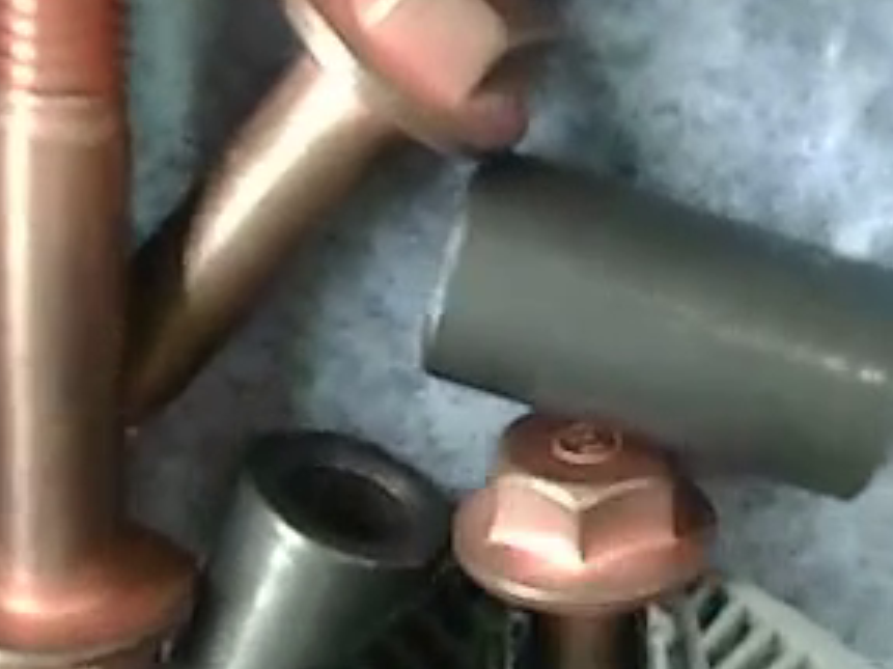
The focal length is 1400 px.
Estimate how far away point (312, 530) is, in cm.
11.5
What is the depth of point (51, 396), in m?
0.102
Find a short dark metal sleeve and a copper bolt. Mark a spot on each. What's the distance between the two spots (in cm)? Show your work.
Short dark metal sleeve: pixel (754, 350), depth ≈ 10.1 cm
Copper bolt: pixel (583, 527), depth ≈ 10.4 cm
Gap in the image plane ≈ 1.8 cm
Depth gap = 10.4 − 10.1 = 0.3 cm
Total distance = √(gap in the image plane² + depth gap²) = √(1.8² + 0.3²) = 1.8 cm
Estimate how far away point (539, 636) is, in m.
0.117
